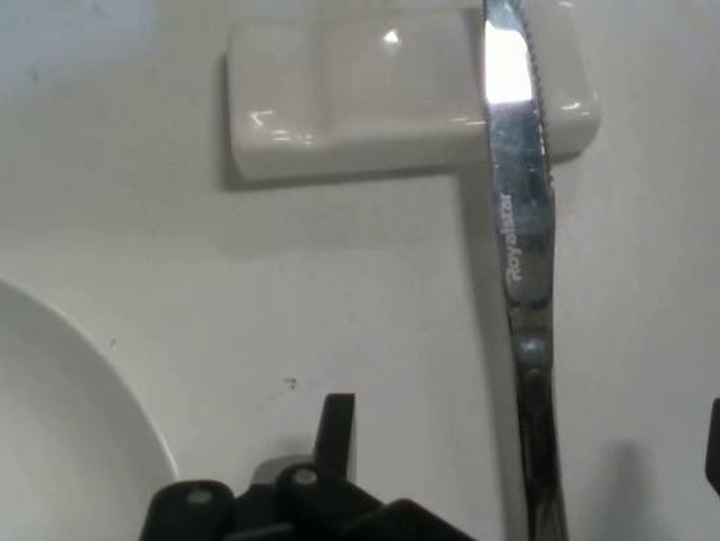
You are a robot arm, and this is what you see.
How far do you reckon point (x=496, y=537) is from point (x=542, y=488)? (Unit: centimeters) Answer in JSON.

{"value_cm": 2}

how far point (x=304, y=422) from the knife near (x=520, y=274)
(Unit: centimeters) Answer in JSON.

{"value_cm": 7}

Guess how far the knife near (x=520, y=274) is from the lens. (Unit: centimeters) Answer in JSON.

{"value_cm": 23}

Distance of point (x=597, y=527) from the lens? (Unit: centimeters) Answer in JSON.

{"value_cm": 22}

Find the depth of point (x=395, y=479). (Unit: centimeters) Answer in JSON.

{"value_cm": 22}

What is the depth value of point (x=496, y=537)? (Unit: centimeters) Answer in JSON.

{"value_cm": 22}

Depth to point (x=691, y=112), please. (Unit: centimeters) Answer in JSON.

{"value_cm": 25}

